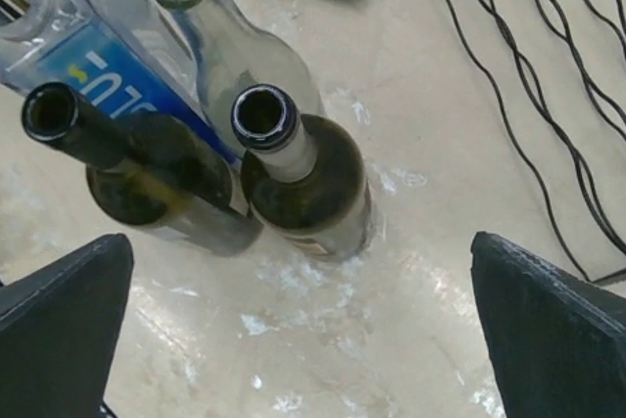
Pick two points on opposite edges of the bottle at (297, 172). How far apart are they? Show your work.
Real span ≈ 6.9 cm
Edges: (243, 184), (362, 159)
Span in pixels = √((362 - 243)² + (184 - 159)²) = 122 px
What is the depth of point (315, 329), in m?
0.511
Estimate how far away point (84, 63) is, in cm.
31.9
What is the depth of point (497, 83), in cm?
53.6
